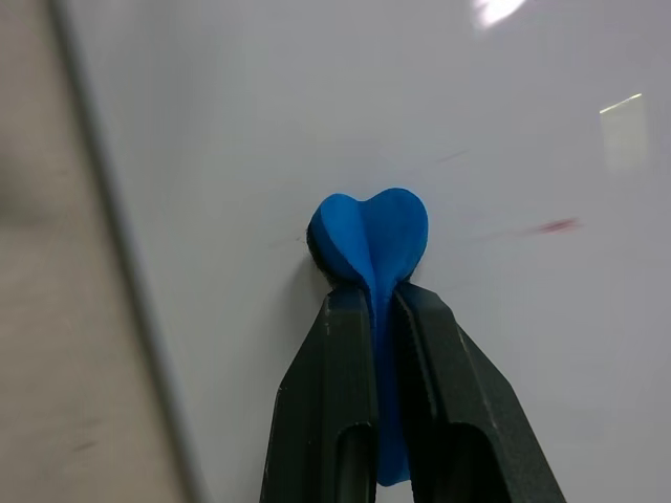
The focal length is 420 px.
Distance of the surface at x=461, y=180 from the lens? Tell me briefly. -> The surface at x=461, y=180 has a depth from the camera of 4.6 in.
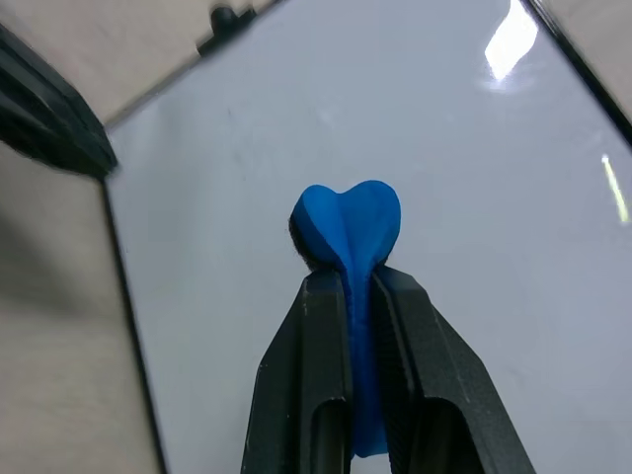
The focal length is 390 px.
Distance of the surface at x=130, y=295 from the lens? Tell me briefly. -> The surface at x=130, y=295 has a depth from the camera of 7.9 in.
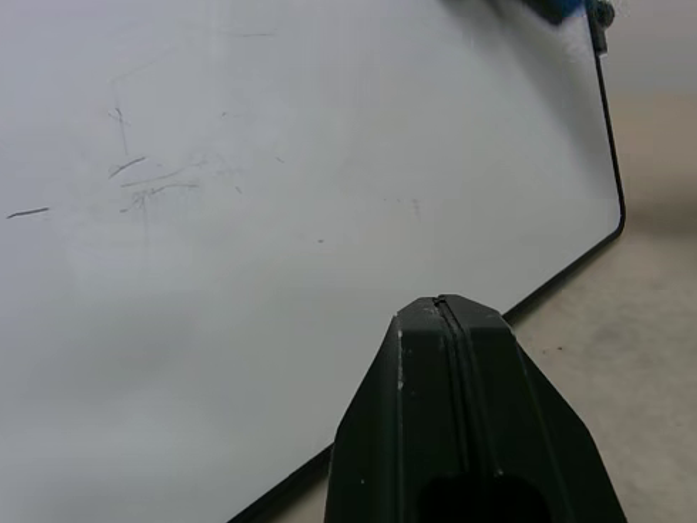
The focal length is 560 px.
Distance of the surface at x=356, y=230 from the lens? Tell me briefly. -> The surface at x=356, y=230 has a depth from the camera of 6.4 in.
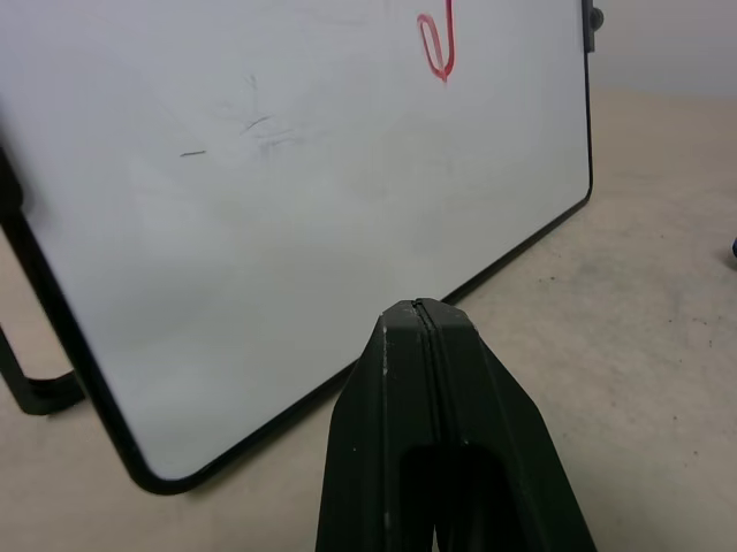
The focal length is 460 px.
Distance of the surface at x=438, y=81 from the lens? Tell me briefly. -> The surface at x=438, y=81 has a depth from the camera of 7.0 in.
